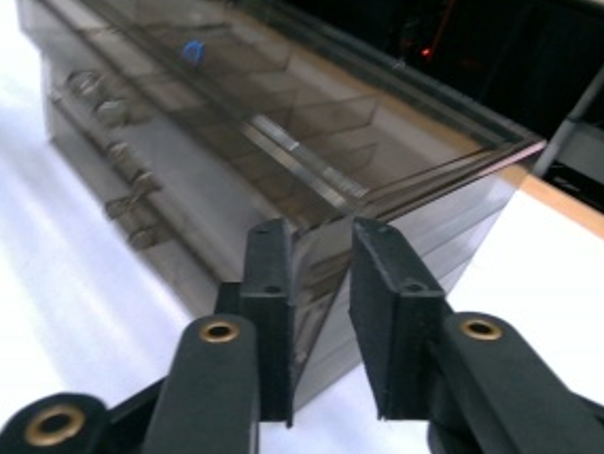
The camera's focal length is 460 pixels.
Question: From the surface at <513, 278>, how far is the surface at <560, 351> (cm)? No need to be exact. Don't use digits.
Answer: Five centimetres.

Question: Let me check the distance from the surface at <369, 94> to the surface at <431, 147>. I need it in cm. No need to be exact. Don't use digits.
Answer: Five centimetres.

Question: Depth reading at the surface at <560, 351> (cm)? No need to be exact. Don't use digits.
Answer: Twenty-six centimetres.

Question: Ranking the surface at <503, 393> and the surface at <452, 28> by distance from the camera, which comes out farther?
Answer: The surface at <452, 28>.

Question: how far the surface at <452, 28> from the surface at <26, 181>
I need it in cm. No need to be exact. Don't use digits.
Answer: One hundred ninety-four centimetres.

